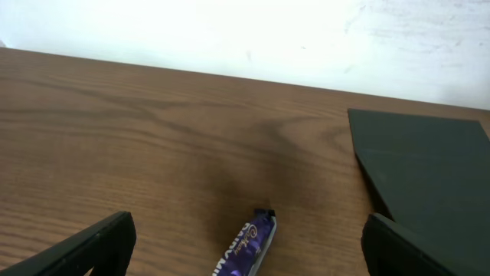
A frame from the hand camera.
Q: How far away from the fingertips is the purple packet @ <239, 264>? (Unit: millimeters) Digits only.
A: 164
